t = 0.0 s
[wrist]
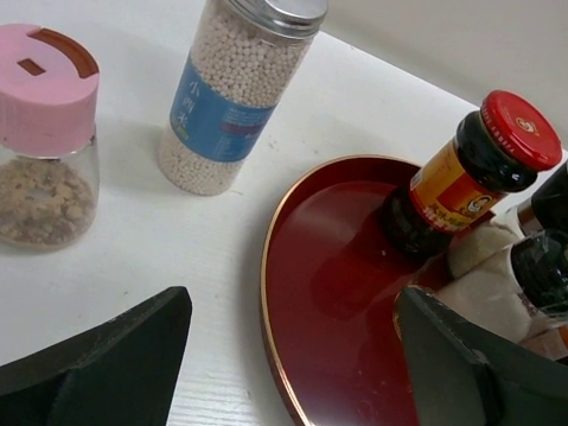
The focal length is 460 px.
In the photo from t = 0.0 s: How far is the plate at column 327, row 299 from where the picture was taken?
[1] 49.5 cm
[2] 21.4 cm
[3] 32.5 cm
3
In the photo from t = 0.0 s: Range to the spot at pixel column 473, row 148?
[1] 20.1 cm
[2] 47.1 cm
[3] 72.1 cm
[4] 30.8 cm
4
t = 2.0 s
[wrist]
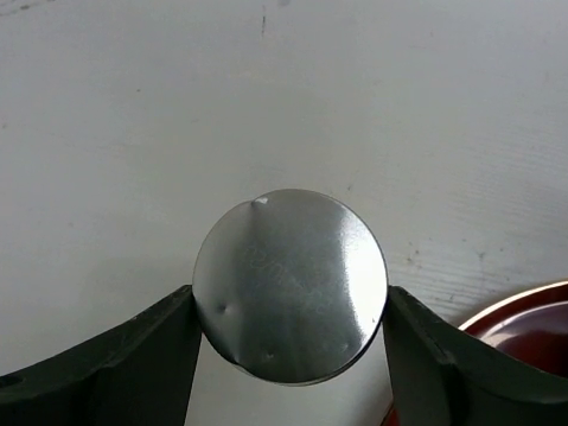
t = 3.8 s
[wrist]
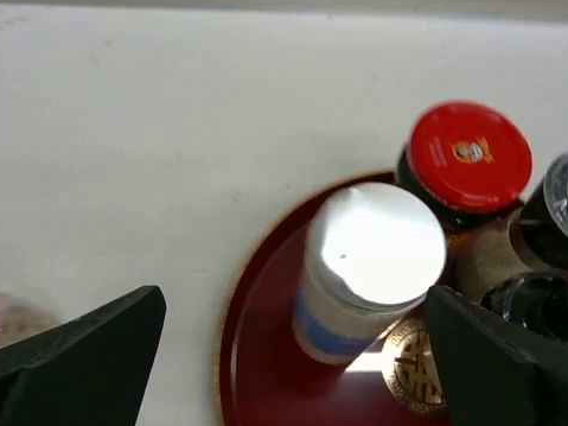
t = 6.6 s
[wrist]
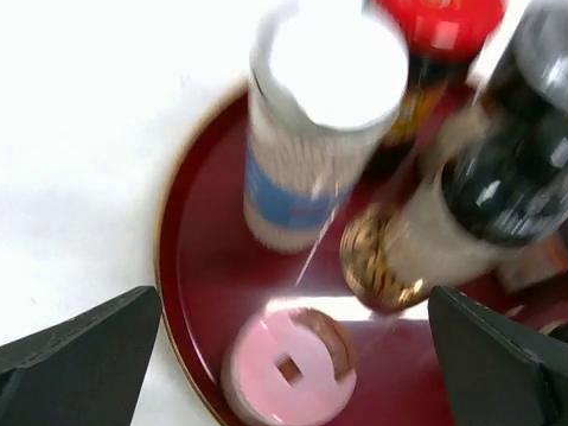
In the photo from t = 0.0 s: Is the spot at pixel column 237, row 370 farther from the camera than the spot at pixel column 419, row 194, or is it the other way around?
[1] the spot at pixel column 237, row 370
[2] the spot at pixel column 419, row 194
2
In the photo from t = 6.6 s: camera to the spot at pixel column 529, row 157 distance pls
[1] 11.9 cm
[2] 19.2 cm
2
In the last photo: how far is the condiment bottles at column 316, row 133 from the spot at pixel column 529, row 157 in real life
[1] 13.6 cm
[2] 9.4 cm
2
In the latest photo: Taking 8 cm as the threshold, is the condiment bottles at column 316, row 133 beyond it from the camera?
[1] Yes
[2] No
1
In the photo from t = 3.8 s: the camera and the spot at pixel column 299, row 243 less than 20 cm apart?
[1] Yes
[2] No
2
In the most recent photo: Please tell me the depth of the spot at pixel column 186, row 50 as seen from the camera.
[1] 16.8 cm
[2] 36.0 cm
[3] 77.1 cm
2
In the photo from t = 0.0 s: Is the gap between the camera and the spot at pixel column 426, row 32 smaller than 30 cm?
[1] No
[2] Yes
1
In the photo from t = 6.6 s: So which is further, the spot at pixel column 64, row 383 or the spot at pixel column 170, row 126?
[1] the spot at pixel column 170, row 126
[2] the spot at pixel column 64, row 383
1
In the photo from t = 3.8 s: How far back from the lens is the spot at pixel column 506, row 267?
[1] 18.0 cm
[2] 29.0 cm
2
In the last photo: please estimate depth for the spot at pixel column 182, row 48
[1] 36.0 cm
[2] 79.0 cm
1
